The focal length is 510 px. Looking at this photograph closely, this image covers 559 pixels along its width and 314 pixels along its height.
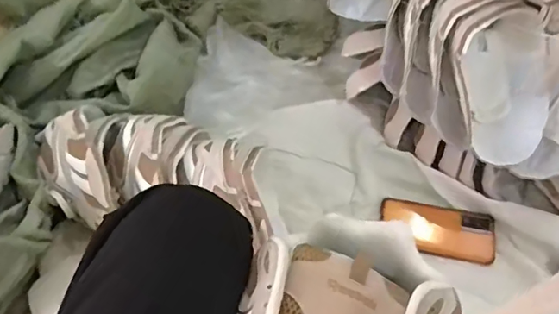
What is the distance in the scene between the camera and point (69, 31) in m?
0.784

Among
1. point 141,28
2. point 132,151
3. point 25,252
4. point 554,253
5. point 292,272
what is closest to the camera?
point 292,272

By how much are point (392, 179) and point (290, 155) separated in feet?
0.539

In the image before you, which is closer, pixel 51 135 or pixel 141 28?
pixel 51 135

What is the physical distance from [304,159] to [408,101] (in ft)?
0.607

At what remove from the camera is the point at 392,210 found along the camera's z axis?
2.520 feet

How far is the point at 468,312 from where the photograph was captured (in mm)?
716

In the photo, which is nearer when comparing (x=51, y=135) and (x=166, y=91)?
(x=51, y=135)

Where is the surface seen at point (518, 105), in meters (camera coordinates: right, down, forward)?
(0.329, -0.071, 0.705)

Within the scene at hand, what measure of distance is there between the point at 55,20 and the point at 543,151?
2.456ft

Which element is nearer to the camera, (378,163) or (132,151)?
(132,151)

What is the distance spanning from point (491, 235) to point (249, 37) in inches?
20.60

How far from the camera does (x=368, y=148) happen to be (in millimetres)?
801

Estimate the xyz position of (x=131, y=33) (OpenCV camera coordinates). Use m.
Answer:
(-0.227, -0.190, 0.782)

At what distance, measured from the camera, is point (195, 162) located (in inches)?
24.32

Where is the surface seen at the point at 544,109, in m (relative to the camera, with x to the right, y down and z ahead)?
(0.361, -0.065, 0.694)

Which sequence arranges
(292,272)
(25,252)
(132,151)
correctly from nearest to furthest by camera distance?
(292,272), (25,252), (132,151)

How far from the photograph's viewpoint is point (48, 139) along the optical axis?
0.678m

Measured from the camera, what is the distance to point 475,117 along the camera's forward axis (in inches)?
27.38

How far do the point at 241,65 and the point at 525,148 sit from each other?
1.540 ft

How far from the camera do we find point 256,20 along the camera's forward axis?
918 mm

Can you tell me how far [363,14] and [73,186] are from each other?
492 millimetres

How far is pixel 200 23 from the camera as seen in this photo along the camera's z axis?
0.857m
